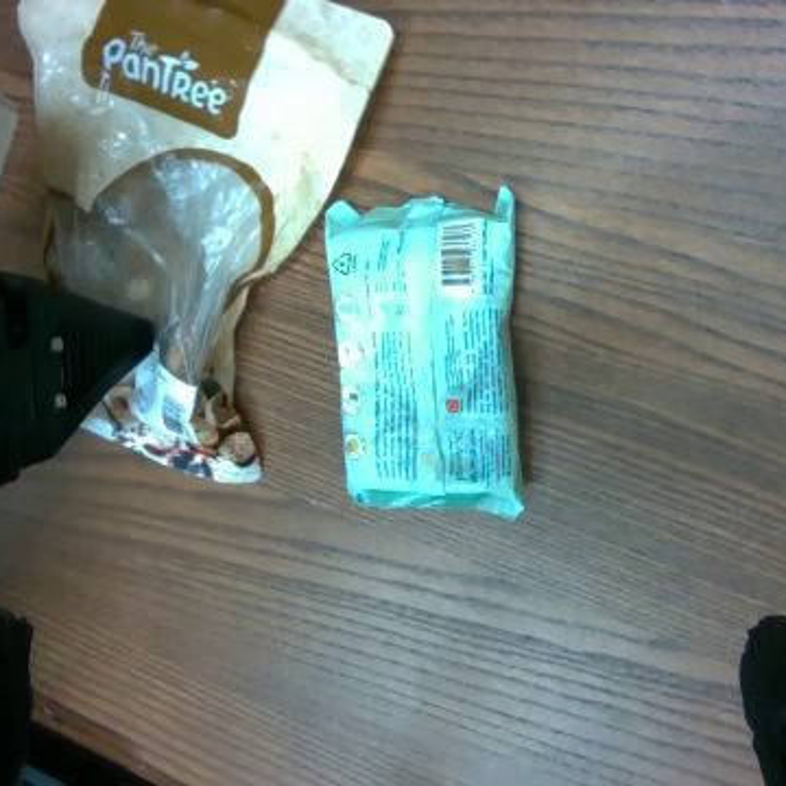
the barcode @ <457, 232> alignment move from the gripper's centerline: right by 1.9cm, up by 1.4cm
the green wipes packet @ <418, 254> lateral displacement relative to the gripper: right by 0.4cm
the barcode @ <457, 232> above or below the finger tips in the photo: above
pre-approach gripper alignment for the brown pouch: left by 8.3cm, up by 6.1cm
